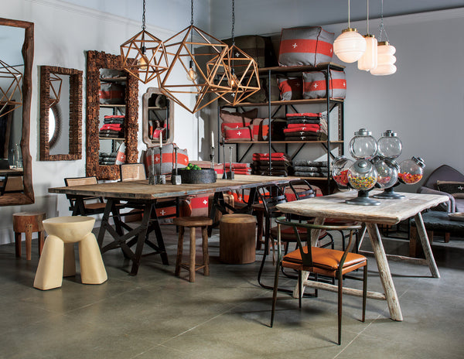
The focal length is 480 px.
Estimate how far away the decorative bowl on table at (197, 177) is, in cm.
480.1
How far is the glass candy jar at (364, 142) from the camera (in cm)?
368.2
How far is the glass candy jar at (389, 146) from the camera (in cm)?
409.8
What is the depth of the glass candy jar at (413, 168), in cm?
407.0
